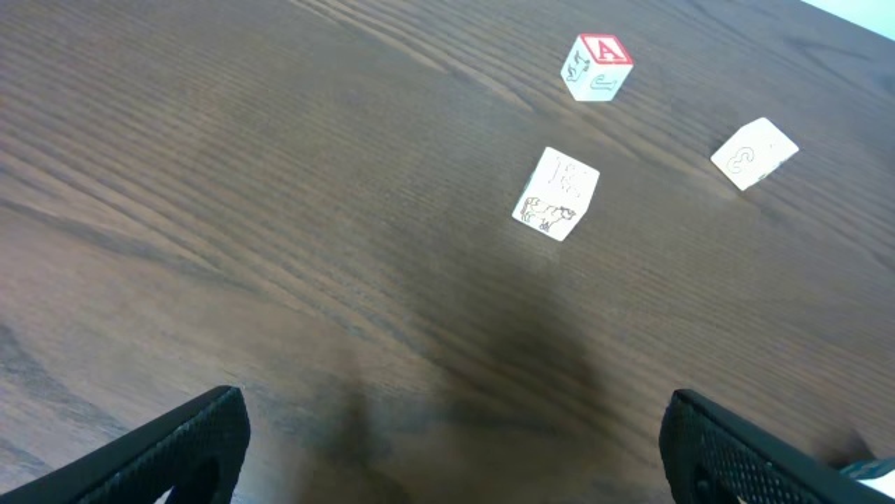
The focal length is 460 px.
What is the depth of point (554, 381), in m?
0.201
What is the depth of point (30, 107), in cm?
21.2
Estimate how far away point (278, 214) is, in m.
0.212
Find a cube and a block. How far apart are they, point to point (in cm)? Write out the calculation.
Cube: pixel (760, 147), depth ≈ 27.9 cm
Block: pixel (554, 202), depth ≈ 21.9 cm
Difference across the image ≈ 14.8 cm
Depth difference = 27.9 − 21.9 = 6.0 cm
Total distance = √(difference across the image² + depth difference²) = √(14.8² + 6.0²) = 16.0 cm
